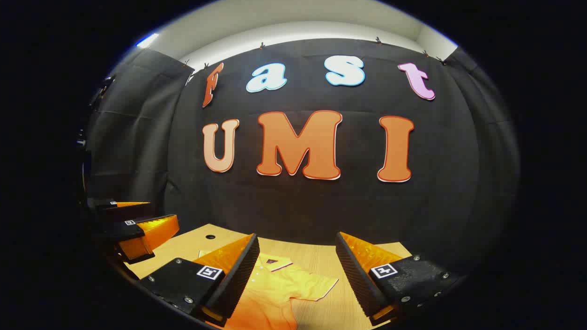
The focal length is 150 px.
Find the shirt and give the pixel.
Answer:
(275, 297)

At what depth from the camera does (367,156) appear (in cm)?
51.8

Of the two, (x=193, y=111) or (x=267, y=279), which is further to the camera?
(x=193, y=111)

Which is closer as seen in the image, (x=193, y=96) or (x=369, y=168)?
(x=369, y=168)

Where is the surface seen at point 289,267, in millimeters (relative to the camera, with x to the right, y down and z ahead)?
(-14, 412, 424)

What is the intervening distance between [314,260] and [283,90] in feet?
2.628

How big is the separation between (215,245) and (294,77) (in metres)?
0.883

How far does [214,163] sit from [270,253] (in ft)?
1.810

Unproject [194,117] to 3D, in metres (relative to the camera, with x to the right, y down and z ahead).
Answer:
(-0.576, -0.320, 0.707)

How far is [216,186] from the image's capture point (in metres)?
0.710

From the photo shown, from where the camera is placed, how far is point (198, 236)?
54.0 cm

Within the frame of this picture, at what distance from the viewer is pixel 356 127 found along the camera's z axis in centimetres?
51.7

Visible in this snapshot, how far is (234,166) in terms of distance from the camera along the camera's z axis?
2.190 feet

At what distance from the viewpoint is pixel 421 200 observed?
46.7 centimetres

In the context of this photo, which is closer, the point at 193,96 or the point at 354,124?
the point at 354,124

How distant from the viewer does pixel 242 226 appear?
69.6cm

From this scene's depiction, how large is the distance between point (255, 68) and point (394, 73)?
67.7 cm

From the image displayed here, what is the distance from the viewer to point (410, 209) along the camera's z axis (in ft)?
1.593
